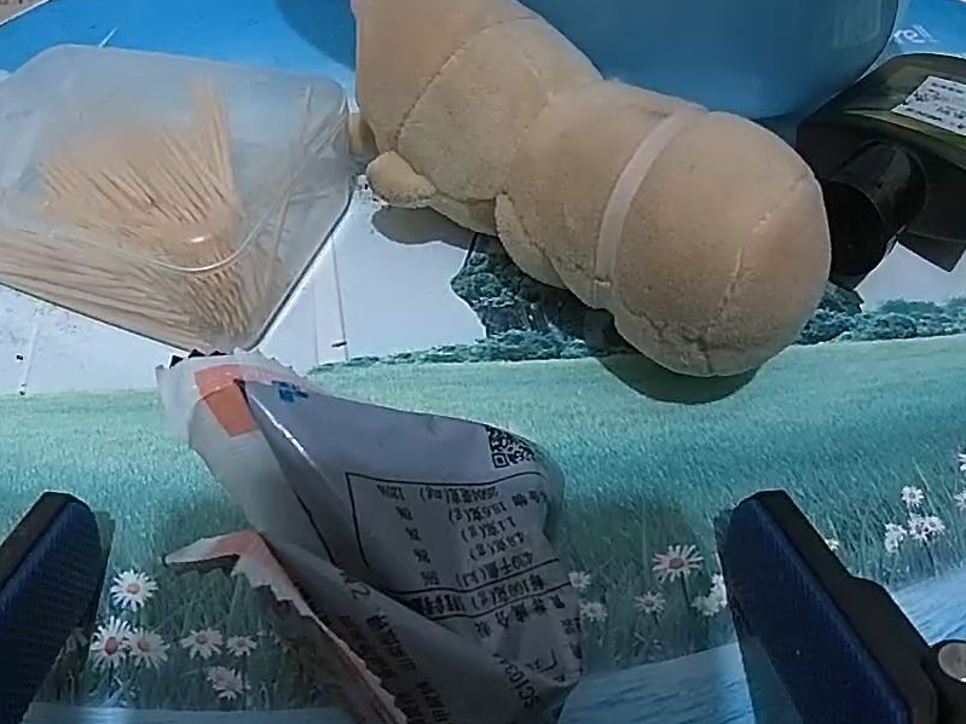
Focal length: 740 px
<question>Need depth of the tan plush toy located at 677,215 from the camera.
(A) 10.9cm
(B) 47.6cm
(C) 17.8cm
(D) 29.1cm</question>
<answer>A</answer>
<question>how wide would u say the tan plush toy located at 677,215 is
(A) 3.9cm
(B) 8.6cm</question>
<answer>A</answer>
